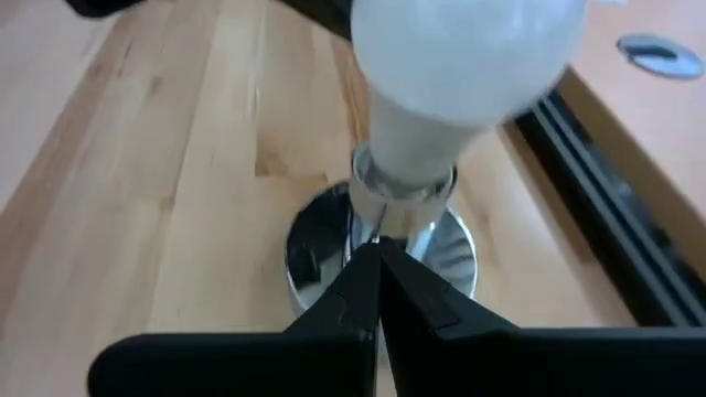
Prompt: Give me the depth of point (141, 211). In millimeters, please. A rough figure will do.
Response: 204mm

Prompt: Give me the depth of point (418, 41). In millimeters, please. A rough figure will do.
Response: 83mm

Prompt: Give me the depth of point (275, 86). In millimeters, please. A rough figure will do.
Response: 285mm

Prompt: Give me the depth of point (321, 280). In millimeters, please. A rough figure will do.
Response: 164mm

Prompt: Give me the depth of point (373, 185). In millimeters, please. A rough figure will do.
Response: 129mm

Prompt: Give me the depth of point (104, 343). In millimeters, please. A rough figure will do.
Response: 159mm

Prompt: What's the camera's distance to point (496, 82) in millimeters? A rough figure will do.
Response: 84mm

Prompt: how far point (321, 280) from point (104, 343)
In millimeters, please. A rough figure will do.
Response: 101mm

